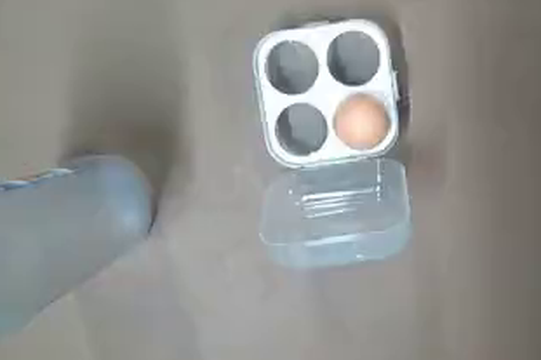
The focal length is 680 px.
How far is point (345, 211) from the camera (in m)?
0.528
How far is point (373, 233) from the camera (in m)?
0.437
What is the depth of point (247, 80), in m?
0.541
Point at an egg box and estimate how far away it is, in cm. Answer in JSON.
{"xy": [340, 211], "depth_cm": 52.9}
